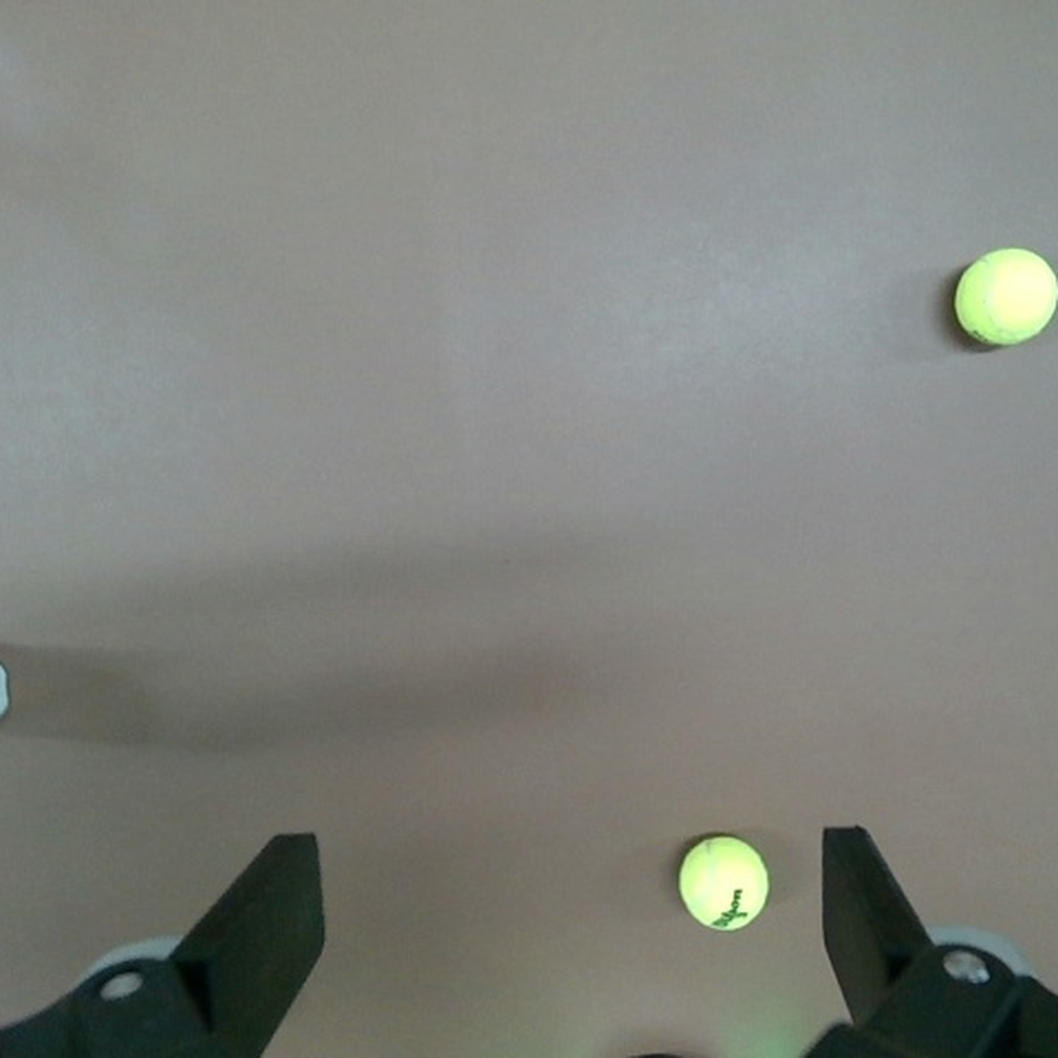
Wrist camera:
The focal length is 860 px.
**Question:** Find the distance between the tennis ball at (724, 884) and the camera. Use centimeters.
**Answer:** About 64 centimeters.

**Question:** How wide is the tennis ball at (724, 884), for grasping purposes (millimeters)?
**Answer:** 71 millimeters

